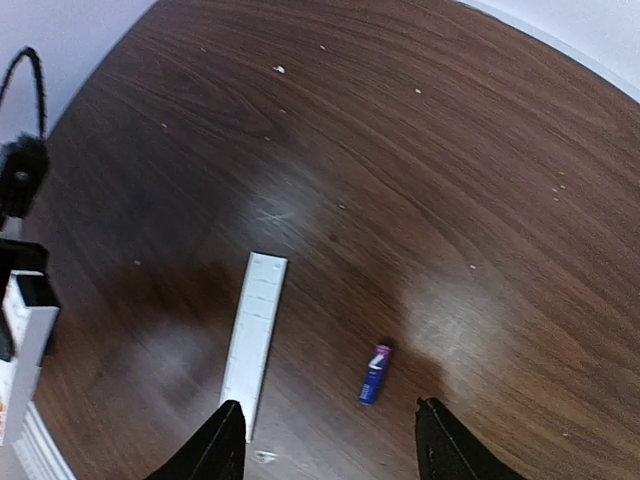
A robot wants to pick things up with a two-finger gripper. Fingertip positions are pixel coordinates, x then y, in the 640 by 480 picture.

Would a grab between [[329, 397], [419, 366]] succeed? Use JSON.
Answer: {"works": true}

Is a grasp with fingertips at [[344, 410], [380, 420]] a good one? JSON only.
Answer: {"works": false, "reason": "misses"}

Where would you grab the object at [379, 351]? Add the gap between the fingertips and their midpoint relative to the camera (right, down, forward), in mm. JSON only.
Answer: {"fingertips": [[353, 368], [397, 380]], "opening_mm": 32, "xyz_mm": [35, 95, 220]}

